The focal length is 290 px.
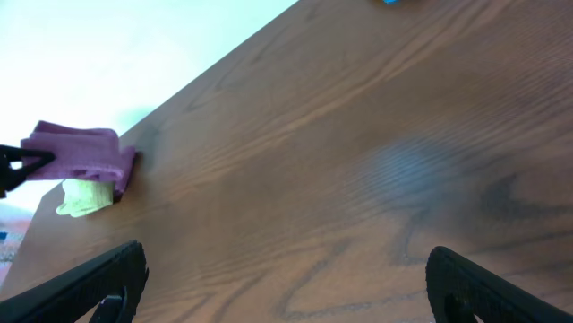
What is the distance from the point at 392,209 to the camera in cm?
29.5

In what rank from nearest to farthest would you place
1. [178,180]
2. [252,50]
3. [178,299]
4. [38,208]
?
[178,299], [178,180], [252,50], [38,208]

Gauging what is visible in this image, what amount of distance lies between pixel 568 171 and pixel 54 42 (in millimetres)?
916

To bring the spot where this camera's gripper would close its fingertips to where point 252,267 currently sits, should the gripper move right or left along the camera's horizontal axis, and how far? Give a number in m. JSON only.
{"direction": "left", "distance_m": 0.039}

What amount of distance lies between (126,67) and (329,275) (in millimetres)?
698

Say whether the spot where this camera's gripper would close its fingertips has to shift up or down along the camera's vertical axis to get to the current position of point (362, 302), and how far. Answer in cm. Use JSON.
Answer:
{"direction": "down", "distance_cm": 9.8}

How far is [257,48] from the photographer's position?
2.032ft

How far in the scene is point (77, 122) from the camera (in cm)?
81.9

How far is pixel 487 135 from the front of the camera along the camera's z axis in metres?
0.277

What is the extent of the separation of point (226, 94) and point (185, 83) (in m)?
0.227

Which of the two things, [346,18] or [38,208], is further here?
[38,208]

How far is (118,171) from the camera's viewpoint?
564mm

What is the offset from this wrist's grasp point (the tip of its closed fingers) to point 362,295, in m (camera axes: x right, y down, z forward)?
(0.074, 0.093, 0.178)

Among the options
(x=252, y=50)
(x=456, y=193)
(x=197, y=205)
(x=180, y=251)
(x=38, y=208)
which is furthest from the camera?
(x=38, y=208)

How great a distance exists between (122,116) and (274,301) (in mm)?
722

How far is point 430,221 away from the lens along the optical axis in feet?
0.885

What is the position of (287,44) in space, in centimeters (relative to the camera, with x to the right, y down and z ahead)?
(0.8, -22.2, 55.9)

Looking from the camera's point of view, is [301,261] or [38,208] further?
[38,208]

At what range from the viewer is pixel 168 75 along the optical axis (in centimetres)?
74.0

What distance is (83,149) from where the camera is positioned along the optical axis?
0.524m

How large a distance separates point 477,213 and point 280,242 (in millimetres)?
207

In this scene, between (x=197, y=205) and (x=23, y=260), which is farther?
(x=23, y=260)

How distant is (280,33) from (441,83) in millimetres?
364

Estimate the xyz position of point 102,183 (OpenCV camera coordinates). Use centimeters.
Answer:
(-39.1, 5.1, 62.3)

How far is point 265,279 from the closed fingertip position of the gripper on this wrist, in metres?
0.266

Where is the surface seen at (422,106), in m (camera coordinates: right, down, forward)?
(0.159, -0.061, 0.332)

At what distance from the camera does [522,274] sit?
8.53 inches
